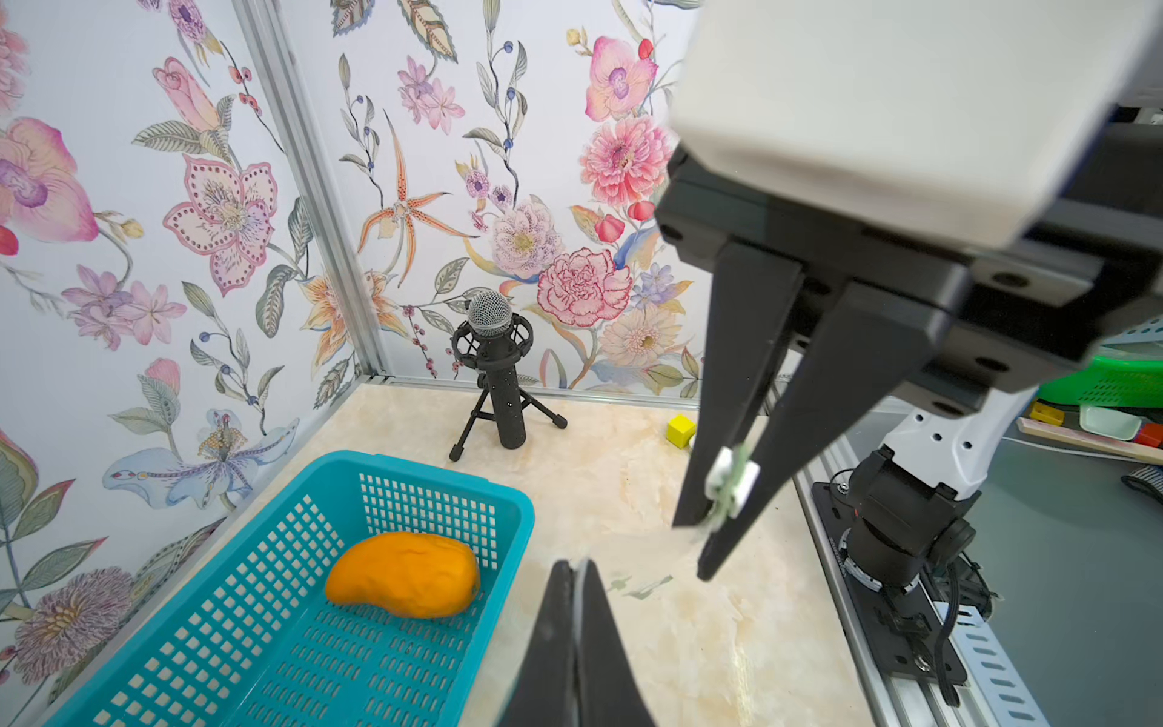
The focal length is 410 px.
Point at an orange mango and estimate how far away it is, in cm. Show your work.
Position in the image: (403, 576)
Edge pixels: (332, 568), (481, 581)
Apparent span = sqrt((481 - 332)**2 + (581 - 568)**2) = 150 px
Physical span ~ 15.2 cm
Depth = focal length * physical span / apparent span = 410 * 15.2 / 150 = 41.5 cm
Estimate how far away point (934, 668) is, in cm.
35.7
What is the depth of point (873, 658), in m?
0.38
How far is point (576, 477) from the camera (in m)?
0.55
